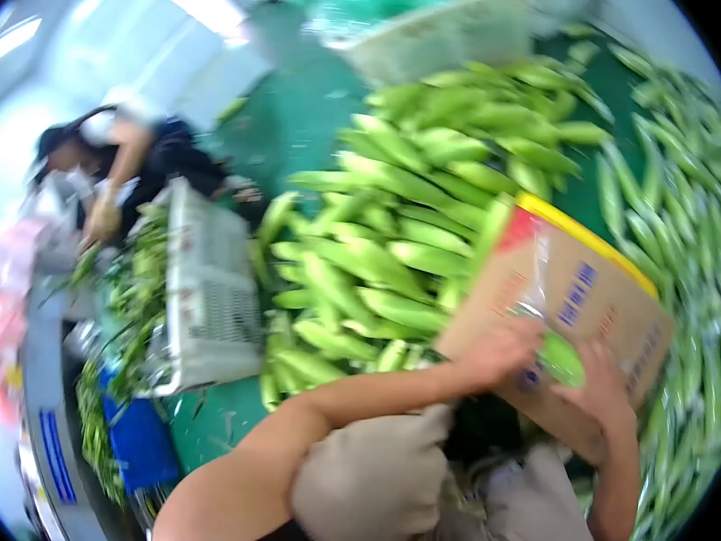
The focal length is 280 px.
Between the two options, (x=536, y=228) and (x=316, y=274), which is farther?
(x=316, y=274)

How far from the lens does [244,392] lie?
862mm

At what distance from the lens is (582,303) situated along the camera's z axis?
356 mm

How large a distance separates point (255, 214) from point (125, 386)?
808 mm

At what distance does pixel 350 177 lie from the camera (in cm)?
73.5

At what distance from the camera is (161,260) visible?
0.655m

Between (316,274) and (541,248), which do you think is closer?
(541,248)

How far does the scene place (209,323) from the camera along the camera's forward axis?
66.0 cm

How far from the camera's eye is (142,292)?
667 millimetres

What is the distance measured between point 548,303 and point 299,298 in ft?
2.080

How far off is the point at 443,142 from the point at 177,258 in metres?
0.737

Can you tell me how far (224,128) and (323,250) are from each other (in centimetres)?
138.4

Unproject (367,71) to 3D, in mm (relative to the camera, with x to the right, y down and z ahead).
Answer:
(31, -585, 665)

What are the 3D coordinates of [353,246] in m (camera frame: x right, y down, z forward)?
(-0.016, -0.053, 0.616)

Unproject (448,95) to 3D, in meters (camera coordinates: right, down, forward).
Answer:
(0.244, -0.467, 0.611)

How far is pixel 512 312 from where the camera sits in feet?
1.261

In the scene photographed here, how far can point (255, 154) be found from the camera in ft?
3.841

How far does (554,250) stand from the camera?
0.384 m

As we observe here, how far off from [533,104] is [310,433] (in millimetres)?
897

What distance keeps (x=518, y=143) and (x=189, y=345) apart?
3.045ft
